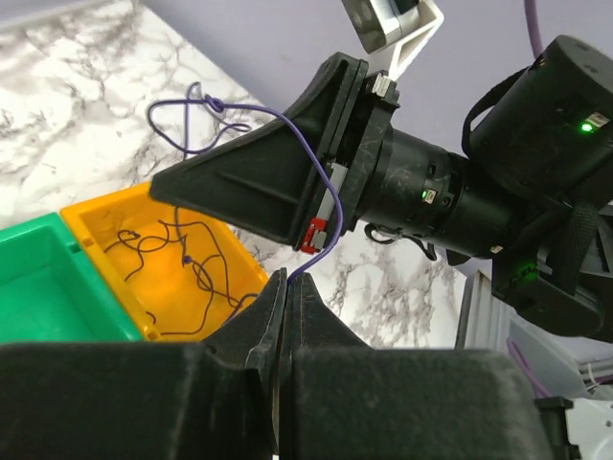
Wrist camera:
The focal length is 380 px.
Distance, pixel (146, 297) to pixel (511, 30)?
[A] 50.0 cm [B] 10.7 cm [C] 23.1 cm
[A] 50.0 cm
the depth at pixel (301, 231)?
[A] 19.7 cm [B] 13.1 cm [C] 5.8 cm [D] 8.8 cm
[A] 19.7 cm
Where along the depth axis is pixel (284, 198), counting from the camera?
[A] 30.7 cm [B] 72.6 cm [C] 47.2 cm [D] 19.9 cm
[D] 19.9 cm
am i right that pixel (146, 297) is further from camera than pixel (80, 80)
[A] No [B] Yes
[A] No
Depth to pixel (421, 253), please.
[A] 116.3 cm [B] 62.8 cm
[B] 62.8 cm
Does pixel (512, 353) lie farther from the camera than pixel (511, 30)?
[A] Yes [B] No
[A] Yes
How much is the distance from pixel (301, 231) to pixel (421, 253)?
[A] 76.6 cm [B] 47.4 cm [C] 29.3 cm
[B] 47.4 cm
